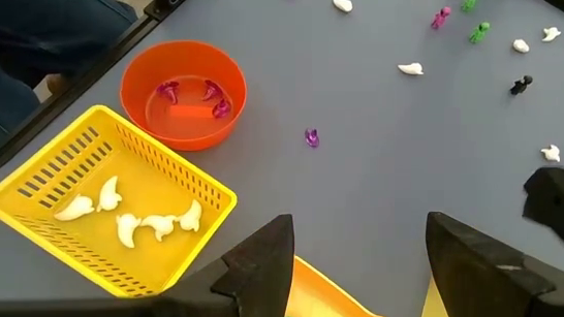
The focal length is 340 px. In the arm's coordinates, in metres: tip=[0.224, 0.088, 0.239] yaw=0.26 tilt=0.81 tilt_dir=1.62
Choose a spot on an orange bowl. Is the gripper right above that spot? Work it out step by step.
Orange bowl: pixel (230, 80)
Where the gripper would land: (282, 296)
Gap right in the picture ~ -0.074 m
Gap up in the picture ~ 0.219 m
Picture right, in the arm's axes = (cos(yaw), sin(yaw)) = (cos(0.26), sin(0.26)) = (0.966, 0.257)
Picture up, in the arm's axes = (-sin(yaw), cos(yaw)) = (-0.257, 0.966)
Move = gap right * picture right + gap up * picture up = -0.074 * (0.966, 0.257) + 0.219 * (-0.257, 0.966) = (-0.128, 0.193) m
Goal = tip + move = (0.224, 0.088) + (-0.128, 0.193) = (0.096, 0.281) m
Length of the move = sqrt((-0.128)**2 + 0.193**2) = 0.232 m
Lined up (within 0.02 m)? 0.232 >= 0.02, so no
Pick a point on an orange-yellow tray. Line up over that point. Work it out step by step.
Orange-yellow tray: pixel (349, 312)
Where the gripper would land: (282, 296)
Gap right in the picture ~ 0.063 m
Gap up in the picture ~ -0.014 m
Picture right, in the arm's axes = (cos(yaw), sin(yaw)) = (cos(0.26), sin(0.26)) = (0.966, 0.257)
Picture up, in the arm's axes = (-sin(yaw), cos(yaw)) = (-0.257, 0.966)
Move = gap right * picture right + gap up * picture up = 0.063 * (0.966, 0.257) + (-0.014) * (-0.257, 0.966) = (0.064, 0.003) m
Goal = tip + move = (0.224, 0.088) + (0.064, 0.003) = (0.288, 0.091) m
Length of the move = sqrt(0.064**2 + 0.003**2) = 0.064 m
Already lined up (within 0.02 m)? 0.064 >= 0.02, so no
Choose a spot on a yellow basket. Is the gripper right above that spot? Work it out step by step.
Yellow basket: pixel (40, 188)
Where the gripper would land: (282, 296)
Gap right in the picture ~ -0.212 m
Gap up in the picture ~ 0.077 m
Picture right, in the arm's axes = (cos(yaw), sin(yaw)) = (cos(0.26), sin(0.26)) = (0.966, 0.257)
Picture up, in the arm's axes = (-sin(yaw), cos(yaw)) = (-0.257, 0.966)
Move = gap right * picture right + gap up * picture up = -0.212 * (0.966, 0.257) + 0.077 * (-0.257, 0.966) = (-0.225, 0.020) m
Goal = tip + move = (0.224, 0.088) + (-0.225, 0.020) = (-0.001, 0.108) m
Length of the move = sqrt((-0.225)**2 + 0.020**2) = 0.226 m
Lined up (within 0.02 m)? 0.226 >= 0.02, so no
